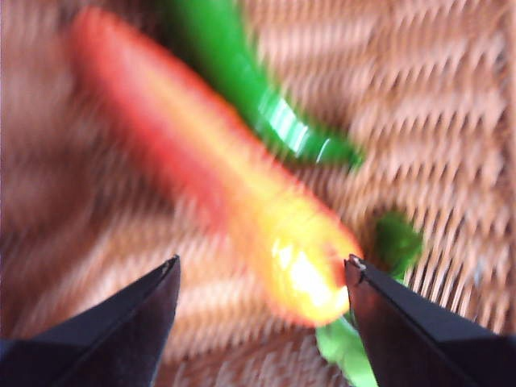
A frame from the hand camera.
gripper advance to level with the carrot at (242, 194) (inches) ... 0.8
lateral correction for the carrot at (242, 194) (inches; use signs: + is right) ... -0.4
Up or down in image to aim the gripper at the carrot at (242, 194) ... up
